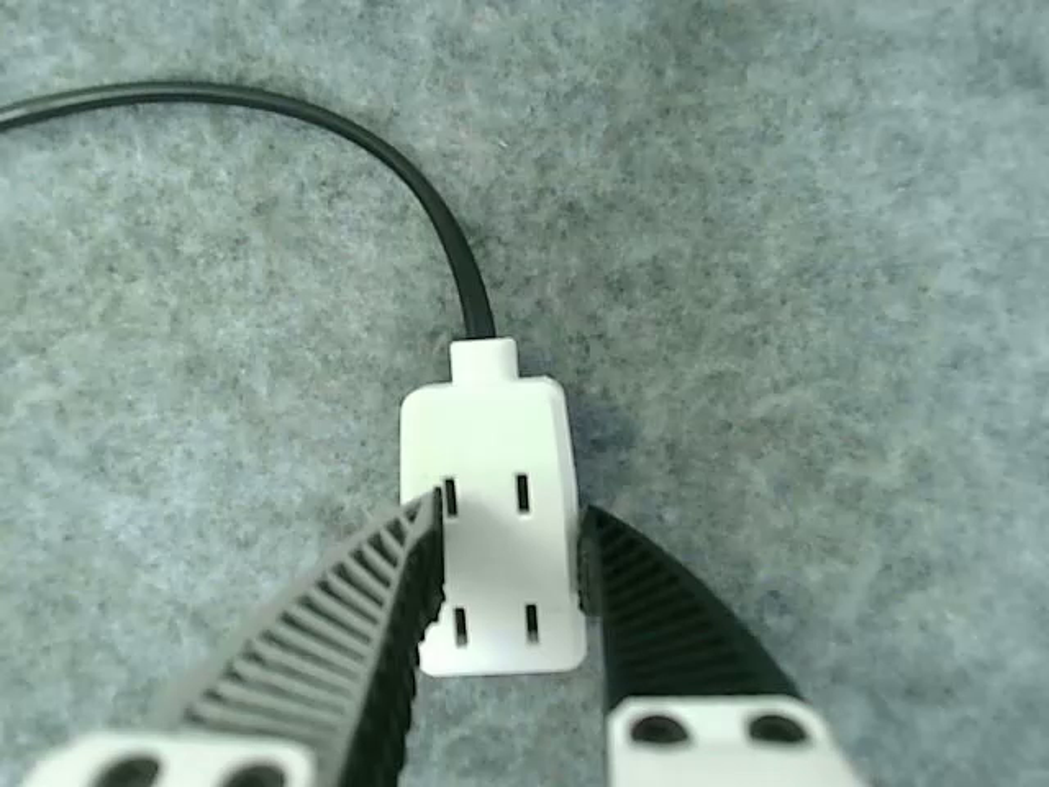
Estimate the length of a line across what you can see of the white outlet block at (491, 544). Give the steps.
True size ≈ 5.5 cm
Edge pixels: (479, 341), (500, 674)
Size in pixels = √((500 - 479)² + (674 - 341)²) = 334 px
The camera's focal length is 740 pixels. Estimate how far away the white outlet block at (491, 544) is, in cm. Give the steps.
Depth = focal length · true size / size in pixels = 740 · 5.5 / 334 = 12.2 cm
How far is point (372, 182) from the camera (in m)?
0.14
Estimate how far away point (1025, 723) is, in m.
0.15
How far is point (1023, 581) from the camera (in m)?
0.15
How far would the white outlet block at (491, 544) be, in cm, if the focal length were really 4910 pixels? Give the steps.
Depth = focal length · true size / size in pixels = 4910 · 5.5 / 334 = 80.9 cm
